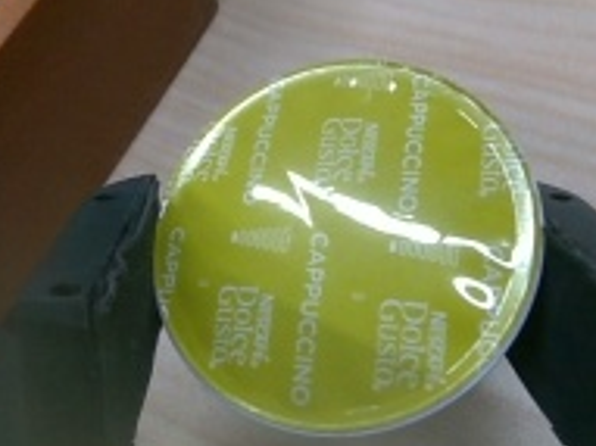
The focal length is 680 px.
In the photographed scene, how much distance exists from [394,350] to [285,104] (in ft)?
0.114

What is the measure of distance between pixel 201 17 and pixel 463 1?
0.214ft

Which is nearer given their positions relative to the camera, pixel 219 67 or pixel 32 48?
pixel 32 48

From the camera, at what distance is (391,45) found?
0.164 metres

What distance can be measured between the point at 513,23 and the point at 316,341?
0.373ft

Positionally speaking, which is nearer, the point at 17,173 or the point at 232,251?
the point at 232,251

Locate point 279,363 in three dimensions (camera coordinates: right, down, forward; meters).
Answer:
(-0.002, 0.017, 0.081)

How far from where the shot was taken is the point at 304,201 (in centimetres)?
8.6

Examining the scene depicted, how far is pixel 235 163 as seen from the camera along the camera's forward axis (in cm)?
8.9

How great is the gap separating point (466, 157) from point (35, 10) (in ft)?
0.256

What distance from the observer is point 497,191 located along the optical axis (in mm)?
84

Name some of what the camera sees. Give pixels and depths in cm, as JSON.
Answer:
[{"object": "box wall", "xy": [29, 132], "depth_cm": 12.6}]

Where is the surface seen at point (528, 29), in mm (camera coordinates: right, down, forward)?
(55, -46, 162)

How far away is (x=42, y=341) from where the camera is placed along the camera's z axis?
68 millimetres

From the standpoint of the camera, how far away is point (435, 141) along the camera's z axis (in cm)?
8.6

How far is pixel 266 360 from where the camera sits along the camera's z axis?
0.268 ft

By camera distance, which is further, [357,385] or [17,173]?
[17,173]

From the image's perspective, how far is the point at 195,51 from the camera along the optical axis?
169 millimetres
